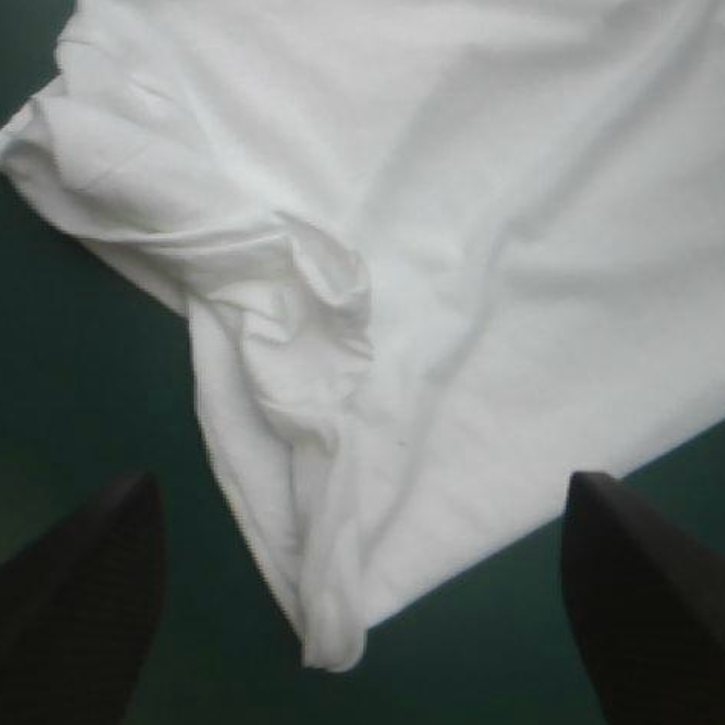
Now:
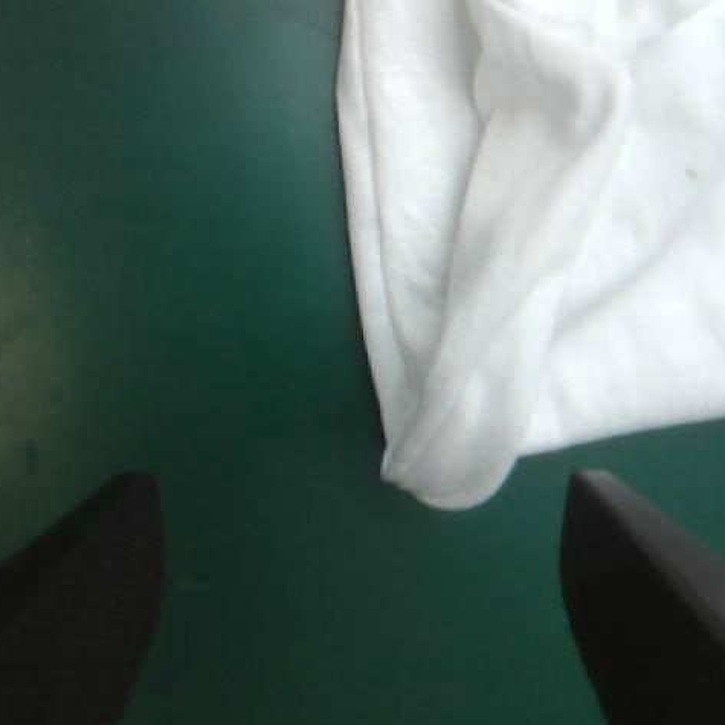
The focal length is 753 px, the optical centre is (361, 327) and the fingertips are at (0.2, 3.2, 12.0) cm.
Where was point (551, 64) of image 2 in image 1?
[303, 425]
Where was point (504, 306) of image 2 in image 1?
[324, 551]
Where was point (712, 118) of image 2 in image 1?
[400, 413]
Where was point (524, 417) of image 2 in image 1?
[358, 605]
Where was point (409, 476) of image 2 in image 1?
[316, 661]
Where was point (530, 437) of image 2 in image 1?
[374, 612]
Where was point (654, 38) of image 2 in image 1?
[355, 387]
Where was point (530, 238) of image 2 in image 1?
[322, 513]
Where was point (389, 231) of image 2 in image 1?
[261, 524]
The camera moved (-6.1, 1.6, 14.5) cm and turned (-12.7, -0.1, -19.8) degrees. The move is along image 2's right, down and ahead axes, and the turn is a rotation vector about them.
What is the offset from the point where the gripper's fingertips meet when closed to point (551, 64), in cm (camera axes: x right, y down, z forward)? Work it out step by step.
Same point in image 1: (303, 425)
Lens distortion: small
Without the rotation = (303, 425) rotated by (12.7, 0.1, 19.8) degrees = (303, 235)
Disparity in x = 303 - 551 = -248 px
Pixels from centre = 303 - 361 = -58 px
Depth = (focal length * move right - pixels from centre * move ahead) / disparity = (753 * (-6.1) - (-58) * 14.5) / (-248) = (-4593.3 - (-841)) / (-248) = -3752.3 / (-248) = 15.1 cm
Right of the camera = (x - centre x) * depth / focal length = (551 - 361) * 15.1 / 753 = 3.8 cm
Down from the camera = (y - centre y) * depth / focal length = (64 - 327) * 15.1 / 753 = -5.3 cm
From the fingertips = (right, down, depth) - fingertips = (3.8, -5.3, 15.1) - (0.2, 3.2, 12.0) = (3.6, -8.5, 3.1) cm
Between the fingers? no
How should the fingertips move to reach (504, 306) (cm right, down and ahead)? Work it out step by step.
Same point in image 1: (324, 551)
Lens distortion: small
Without the rotation = (324, 551) rotated by (12.7, 0.1, 19.8) degrees = (284, 357)
Disparity in x = 284 - 504 = -220 px
Pixels from centre = 284 - 361 = -77 px
Depth = (focal length * move right - pixels from centre * move ahead) / disparity = (753 * (-6.1) - (-77) * 14.5) / (-220) = (-4593.3 - (-1116.5)) / (-220) = -3476.8 / (-220) = 15.8 cm
Right of the camera = (x - centre x) * depth / focal length = (504 - 361) * 15.8 / 753 = 3.0 cm
Down from the camera = (y - centre y) * depth / focal length = (306 - 327) * 15.8 / 753 = -0.4 cm
From the fingertips = (right, down, depth) - fingertips = (3.0, -0.4, 15.8) - (0.2, 3.2, 12.0) = (2.8, -3.6, 3.8) cm
Between the fingers? no
